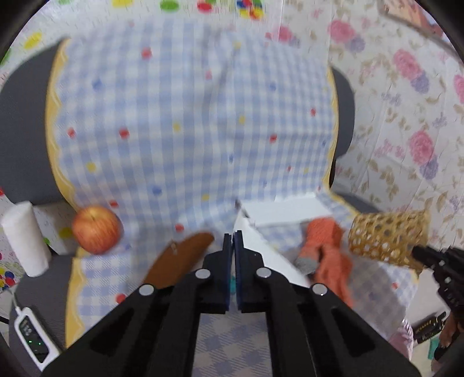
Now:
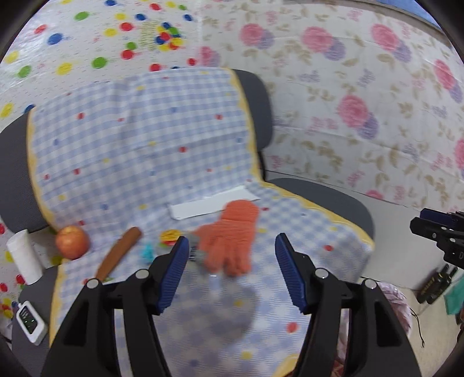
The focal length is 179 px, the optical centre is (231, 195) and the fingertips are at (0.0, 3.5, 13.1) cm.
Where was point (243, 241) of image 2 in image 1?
[344, 274]
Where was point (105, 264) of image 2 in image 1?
[157, 268]
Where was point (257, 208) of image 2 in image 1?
[340, 229]
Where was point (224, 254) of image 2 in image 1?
[336, 290]
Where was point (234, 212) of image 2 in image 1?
[330, 234]
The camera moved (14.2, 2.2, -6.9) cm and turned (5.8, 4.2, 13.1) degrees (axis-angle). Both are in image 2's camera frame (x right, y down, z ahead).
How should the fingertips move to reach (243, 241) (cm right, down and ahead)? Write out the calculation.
In image 1: (344, 274)
Lens distortion: too large to triangulate
Depth ≈ 25.8 cm
Right of the camera ≈ 1.7 cm
Down from the camera ≈ 6.8 cm
From the fingertips = (right, down, depth) - fingertips = (1.7, 6.8, 25.8) - (0.0, 3.5, 13.1) = (1.7, 3.3, 12.7) cm
Between the fingers? no
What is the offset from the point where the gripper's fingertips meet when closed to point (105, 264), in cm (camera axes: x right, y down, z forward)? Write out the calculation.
In image 1: (157, 268)
Lens distortion: too large to triangulate
Depth ≈ 23.9 cm
Right of the camera ≈ -22.2 cm
Down from the camera ≈ 12.1 cm
From the fingertips = (right, down, depth) - fingertips = (-22.2, 12.1, 23.9) - (0.0, 3.5, 13.1) = (-22.2, 8.6, 10.8) cm
Between the fingers? no
